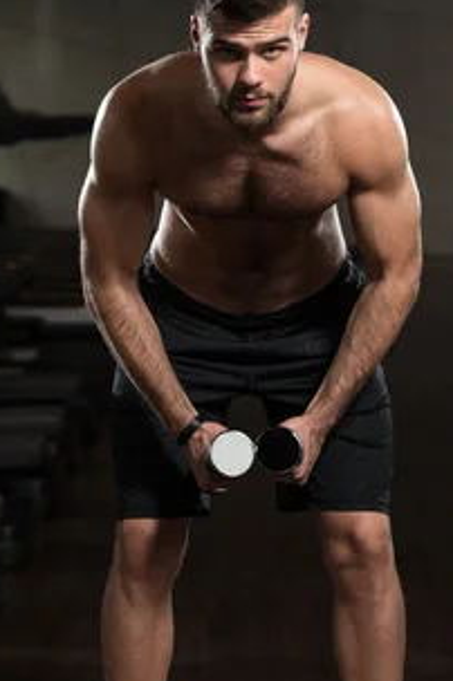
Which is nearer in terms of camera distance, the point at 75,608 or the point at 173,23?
the point at 75,608

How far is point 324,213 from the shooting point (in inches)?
104

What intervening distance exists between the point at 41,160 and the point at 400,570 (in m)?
10.2

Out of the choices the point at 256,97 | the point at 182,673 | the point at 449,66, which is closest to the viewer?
the point at 256,97

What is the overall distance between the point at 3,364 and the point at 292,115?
411 cm

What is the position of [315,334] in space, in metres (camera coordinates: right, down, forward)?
(0.12, -0.01, 2.64)

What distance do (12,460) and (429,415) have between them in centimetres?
235

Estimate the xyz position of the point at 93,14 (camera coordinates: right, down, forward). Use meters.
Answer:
(-0.94, -2.30, 14.09)

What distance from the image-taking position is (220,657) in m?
3.64

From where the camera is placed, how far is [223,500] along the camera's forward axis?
513cm

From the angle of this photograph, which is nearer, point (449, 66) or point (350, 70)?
point (350, 70)

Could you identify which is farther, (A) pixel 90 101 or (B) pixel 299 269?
(A) pixel 90 101

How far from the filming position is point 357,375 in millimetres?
2523

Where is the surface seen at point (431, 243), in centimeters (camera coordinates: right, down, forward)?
(144, -68, 1401)

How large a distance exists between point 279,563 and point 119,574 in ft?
5.81

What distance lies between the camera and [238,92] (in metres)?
2.28

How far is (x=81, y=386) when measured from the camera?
6.56 meters

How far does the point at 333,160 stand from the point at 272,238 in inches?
6.9

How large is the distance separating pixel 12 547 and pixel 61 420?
916 millimetres

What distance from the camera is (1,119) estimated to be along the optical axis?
713cm

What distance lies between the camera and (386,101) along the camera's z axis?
2.47 metres

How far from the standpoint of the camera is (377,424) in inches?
104

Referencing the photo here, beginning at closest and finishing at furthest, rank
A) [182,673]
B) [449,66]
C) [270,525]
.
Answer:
1. [182,673]
2. [270,525]
3. [449,66]
